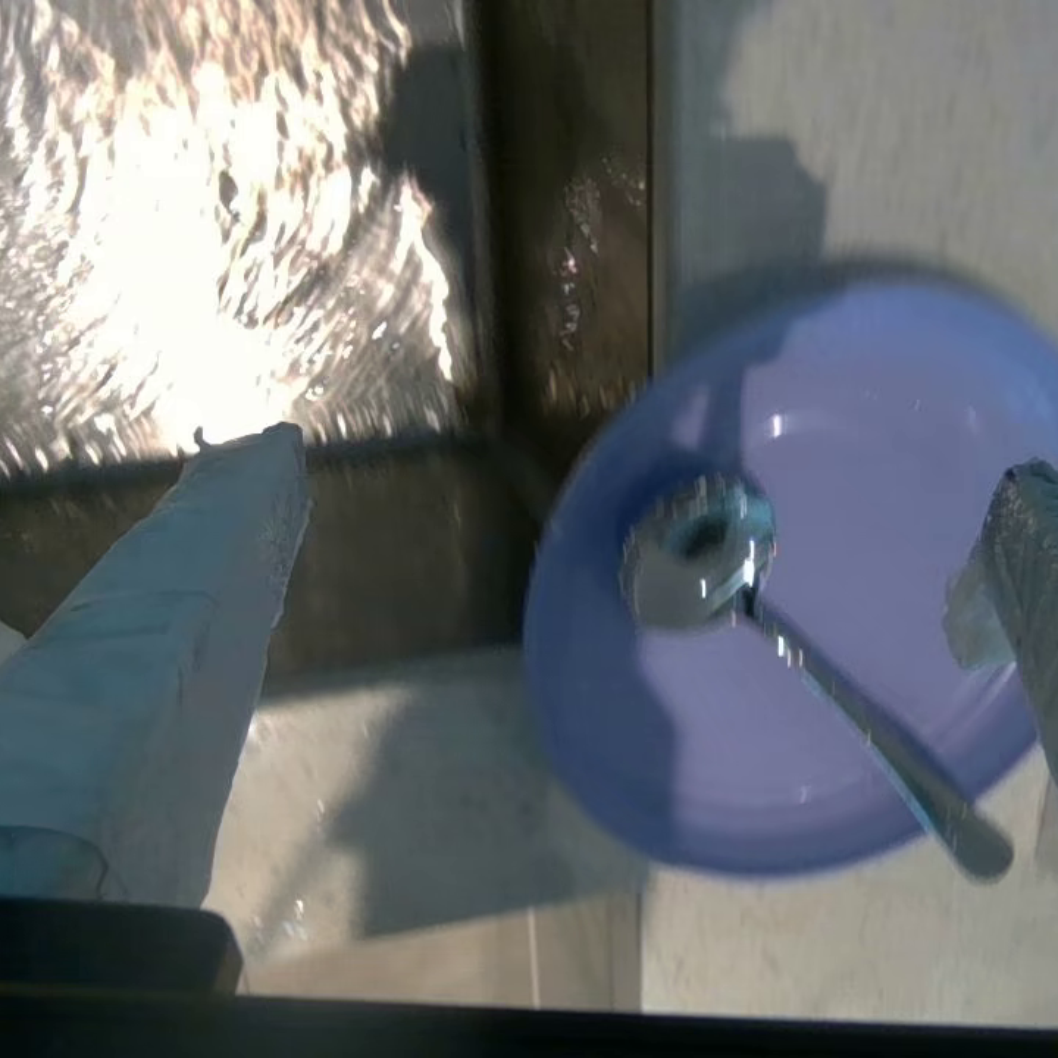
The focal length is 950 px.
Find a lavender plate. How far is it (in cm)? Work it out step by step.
Location: (888, 391)
Edges: (696, 866), (931, 283)
Size in pixels = sqrt((931 - 696)**2 + (866 - 283)**2) = 629 px
Physical size ~ 19.9 cm
Depth = focal length * physical size / size in pixels = 950 * 19.9 / 629 = 30.1 cm
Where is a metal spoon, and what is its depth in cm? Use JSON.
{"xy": [700, 548], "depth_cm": 29.2}
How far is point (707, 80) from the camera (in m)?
0.263
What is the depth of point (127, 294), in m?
0.450
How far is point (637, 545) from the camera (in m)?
0.289
